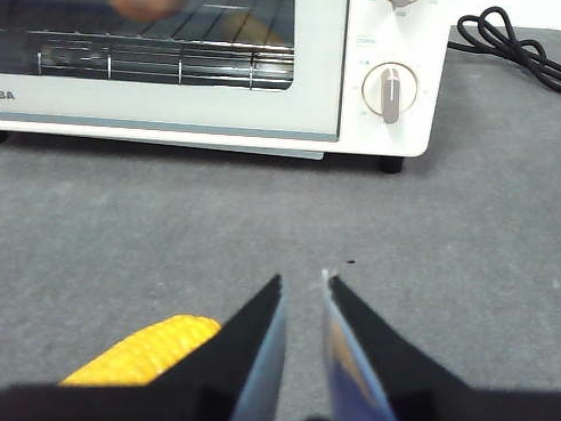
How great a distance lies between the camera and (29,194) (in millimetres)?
368

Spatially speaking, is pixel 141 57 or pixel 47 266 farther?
pixel 141 57

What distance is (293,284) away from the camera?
30.2 centimetres

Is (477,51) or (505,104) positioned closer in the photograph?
(505,104)

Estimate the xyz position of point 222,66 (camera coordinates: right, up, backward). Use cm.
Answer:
(-3.9, 9.8, -35.0)

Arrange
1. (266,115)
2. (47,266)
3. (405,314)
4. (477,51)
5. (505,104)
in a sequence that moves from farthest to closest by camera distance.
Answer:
(477,51)
(505,104)
(266,115)
(47,266)
(405,314)

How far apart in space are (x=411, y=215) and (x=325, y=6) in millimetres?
152

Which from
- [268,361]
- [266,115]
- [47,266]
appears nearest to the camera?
[268,361]

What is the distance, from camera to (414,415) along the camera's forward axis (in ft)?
0.211

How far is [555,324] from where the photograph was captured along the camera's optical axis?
281mm

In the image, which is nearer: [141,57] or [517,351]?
[517,351]

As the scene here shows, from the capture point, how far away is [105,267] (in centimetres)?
31.0

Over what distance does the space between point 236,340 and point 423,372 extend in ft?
0.109

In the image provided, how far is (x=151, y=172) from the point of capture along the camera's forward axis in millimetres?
394

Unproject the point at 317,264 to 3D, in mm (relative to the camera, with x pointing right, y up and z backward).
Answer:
(23, -33, -316)

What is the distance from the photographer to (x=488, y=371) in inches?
10.10

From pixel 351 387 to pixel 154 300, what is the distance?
210mm

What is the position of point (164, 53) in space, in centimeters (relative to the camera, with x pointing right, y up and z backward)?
(-7.8, 10.7, -34.9)

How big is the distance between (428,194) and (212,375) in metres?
0.323

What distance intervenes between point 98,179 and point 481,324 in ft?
0.912

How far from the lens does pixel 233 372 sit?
85 mm

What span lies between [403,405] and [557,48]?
0.736m

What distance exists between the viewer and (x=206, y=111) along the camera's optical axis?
0.371 metres
